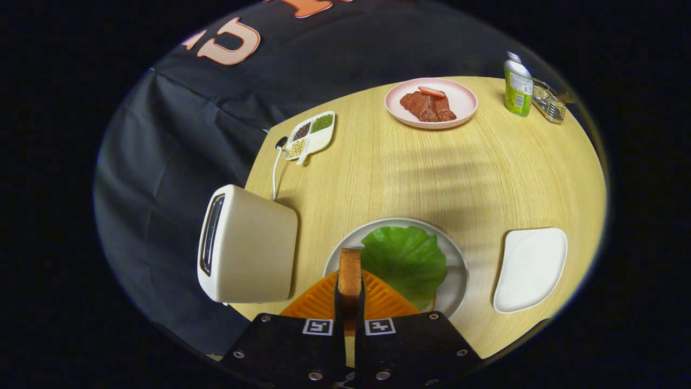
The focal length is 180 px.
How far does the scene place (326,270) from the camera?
251 mm

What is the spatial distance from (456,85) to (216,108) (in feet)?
3.386

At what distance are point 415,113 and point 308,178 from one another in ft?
0.959

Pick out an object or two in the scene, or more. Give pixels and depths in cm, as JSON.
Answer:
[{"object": "leafy greens", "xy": [405, 259], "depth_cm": 21.9}, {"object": "bread slice", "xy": [349, 275], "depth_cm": 11.5}]

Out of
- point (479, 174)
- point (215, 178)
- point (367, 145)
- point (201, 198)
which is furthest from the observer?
point (215, 178)

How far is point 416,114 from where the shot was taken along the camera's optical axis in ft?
1.006

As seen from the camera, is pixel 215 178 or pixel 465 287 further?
pixel 215 178

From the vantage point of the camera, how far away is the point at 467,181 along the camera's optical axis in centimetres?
23.3

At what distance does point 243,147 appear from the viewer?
0.797m

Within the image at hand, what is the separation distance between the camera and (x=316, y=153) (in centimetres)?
42.8

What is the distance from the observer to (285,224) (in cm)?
31.2

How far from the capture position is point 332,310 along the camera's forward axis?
0.274 feet

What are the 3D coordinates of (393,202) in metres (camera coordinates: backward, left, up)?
(-0.283, -0.069, -0.002)

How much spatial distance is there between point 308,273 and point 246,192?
0.656 ft

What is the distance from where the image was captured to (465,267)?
171 mm

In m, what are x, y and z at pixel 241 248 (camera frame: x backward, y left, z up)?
(-0.223, 0.166, -0.081)

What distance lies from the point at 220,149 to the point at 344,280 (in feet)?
3.212

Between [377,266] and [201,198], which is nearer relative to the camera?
[377,266]
